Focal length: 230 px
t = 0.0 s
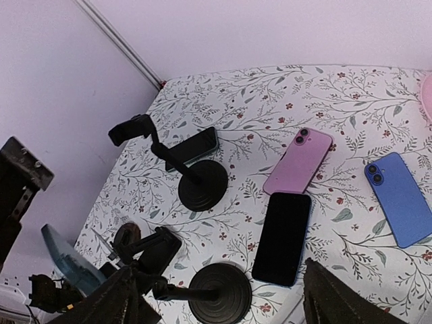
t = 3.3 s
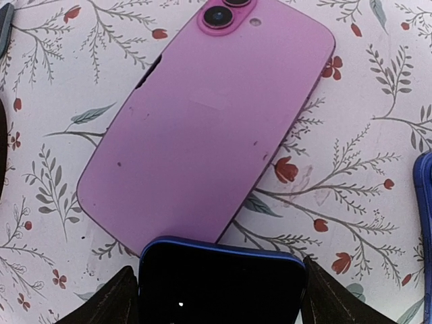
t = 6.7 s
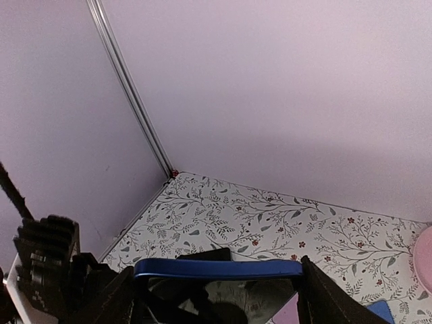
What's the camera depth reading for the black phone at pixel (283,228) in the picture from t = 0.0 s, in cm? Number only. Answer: 33.2
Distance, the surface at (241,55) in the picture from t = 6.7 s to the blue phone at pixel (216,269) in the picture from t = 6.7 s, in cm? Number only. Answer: 44.9
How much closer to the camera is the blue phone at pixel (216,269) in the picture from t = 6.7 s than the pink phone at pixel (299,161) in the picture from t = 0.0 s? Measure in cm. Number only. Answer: 30.5
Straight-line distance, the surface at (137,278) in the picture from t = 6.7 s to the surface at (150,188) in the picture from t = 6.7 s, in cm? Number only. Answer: 80.1
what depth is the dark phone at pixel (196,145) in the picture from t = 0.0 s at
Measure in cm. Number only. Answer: 53.2
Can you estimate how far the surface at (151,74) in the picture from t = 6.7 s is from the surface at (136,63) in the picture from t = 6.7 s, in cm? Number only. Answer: 6.5
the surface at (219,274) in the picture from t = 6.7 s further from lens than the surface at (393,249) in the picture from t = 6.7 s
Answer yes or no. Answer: no
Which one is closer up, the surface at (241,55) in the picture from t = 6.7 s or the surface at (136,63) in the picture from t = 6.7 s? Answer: surface at (241,55) in the picture from t = 6.7 s
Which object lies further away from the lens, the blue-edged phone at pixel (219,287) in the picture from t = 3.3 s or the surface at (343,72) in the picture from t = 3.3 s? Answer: surface at (343,72) in the picture from t = 3.3 s
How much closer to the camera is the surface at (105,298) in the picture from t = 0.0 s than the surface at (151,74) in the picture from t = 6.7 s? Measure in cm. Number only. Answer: 54.9
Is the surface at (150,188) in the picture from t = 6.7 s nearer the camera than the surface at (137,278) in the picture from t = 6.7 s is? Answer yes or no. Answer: no
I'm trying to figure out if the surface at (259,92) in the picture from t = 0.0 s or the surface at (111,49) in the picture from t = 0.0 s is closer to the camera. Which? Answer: surface at (259,92) in the picture from t = 0.0 s
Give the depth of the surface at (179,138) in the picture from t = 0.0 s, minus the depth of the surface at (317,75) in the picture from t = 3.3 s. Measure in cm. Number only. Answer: 49.5
